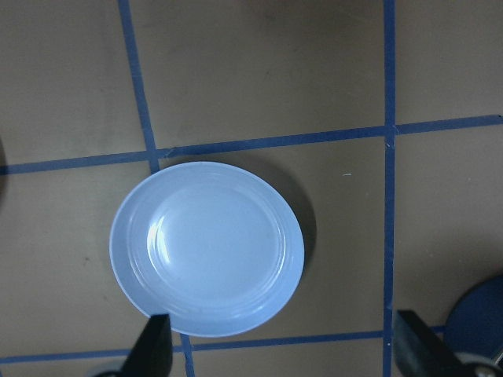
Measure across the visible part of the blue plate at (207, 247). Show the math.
True size: about 19.9 cm
Edges: (123, 203), (291, 294)
Apparent size = sqrt((291 - 123)^2 + (294 - 203)^2) = 191 px
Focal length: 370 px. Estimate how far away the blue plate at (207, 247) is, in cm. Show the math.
Distance = focal length * true size / apparent size = 370 * 19.9 / 191 = 38.5 cm
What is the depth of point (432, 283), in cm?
40.7
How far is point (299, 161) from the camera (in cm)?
37.1
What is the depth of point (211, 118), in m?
0.36
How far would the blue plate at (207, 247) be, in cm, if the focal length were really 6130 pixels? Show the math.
Distance = focal length * true size / apparent size = 6130 * 19.9 / 191 = 638.7 cm
